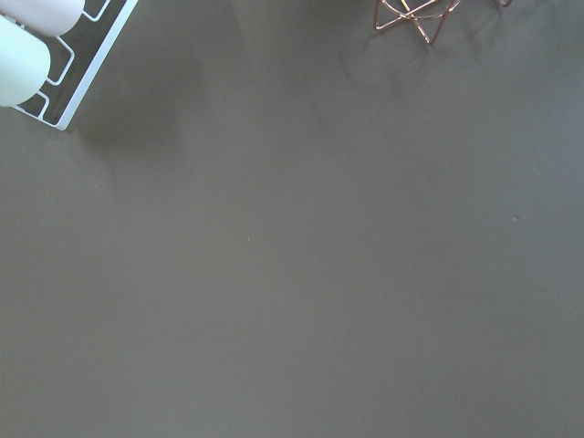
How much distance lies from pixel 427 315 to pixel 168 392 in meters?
0.27

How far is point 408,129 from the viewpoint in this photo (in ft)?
1.43

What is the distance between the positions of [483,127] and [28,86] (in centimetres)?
43.4

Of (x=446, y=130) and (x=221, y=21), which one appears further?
(x=221, y=21)

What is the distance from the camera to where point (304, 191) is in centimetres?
43.9

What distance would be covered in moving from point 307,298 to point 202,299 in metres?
0.11

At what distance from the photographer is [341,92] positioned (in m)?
0.45

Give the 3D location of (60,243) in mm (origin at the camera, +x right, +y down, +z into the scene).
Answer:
(-250, 23, 458)

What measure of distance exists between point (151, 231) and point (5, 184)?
0.18 m

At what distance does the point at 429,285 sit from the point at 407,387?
0.10 meters

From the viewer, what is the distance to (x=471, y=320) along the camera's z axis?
40.8 cm

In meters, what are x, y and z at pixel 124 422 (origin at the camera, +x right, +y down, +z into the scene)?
(-0.170, 0.204, 0.429)

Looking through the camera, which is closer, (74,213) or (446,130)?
(446,130)

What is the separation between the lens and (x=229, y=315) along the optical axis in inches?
16.98

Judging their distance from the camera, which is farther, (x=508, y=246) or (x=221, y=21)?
(x=221, y=21)

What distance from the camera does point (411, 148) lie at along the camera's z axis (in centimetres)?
43.3

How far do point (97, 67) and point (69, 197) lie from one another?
0.15 meters

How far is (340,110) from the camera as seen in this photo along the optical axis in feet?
1.46

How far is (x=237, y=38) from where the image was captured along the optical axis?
1.529 feet

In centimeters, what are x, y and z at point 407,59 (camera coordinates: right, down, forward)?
(12.0, -16.9, 44.4)

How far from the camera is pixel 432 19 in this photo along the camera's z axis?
44.7 centimetres
